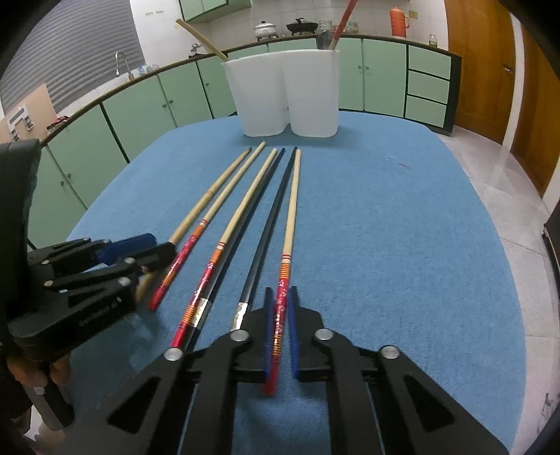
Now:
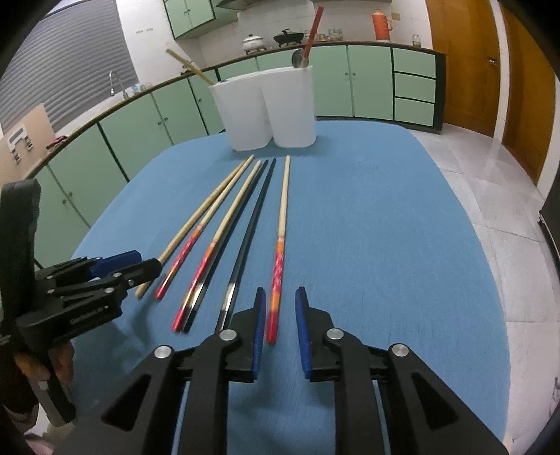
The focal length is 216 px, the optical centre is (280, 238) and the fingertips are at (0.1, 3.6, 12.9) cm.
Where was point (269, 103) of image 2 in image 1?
[290, 85]
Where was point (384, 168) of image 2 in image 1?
[409, 165]
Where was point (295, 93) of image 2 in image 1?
[321, 77]
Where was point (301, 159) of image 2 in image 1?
[321, 150]
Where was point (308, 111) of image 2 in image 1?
[332, 98]
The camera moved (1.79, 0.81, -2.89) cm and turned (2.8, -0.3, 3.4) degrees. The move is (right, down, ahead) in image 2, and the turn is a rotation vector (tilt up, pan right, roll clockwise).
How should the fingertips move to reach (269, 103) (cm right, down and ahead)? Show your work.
In image 1: (290, 85)
Lens distortion: too large to triangulate
Estimated depth ≈ 26.0 cm
Right of the camera ≈ -1.5 cm
Down from the camera ≈ -19.0 cm
Offset = (right, down, depth) − fingertips = (-1.5, -19.0, 26.0) − (0.1, 3.6, 12.9) = (-1.6, -22.6, 13.1) cm
Would closing now pinch that exact spot? no
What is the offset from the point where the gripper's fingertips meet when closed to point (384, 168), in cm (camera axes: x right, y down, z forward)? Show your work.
In image 1: (409, 165)
Lens distortion: too large to triangulate
Estimated depth ≈ 23.3 cm
Right of the camera ≈ 12.9 cm
Down from the camera ≈ -8.7 cm
Offset = (right, down, depth) − fingertips = (12.9, -8.7, 23.3) − (0.1, 3.6, 12.9) = (12.8, -12.3, 10.4) cm
Would closing now pinch that exact spot? no
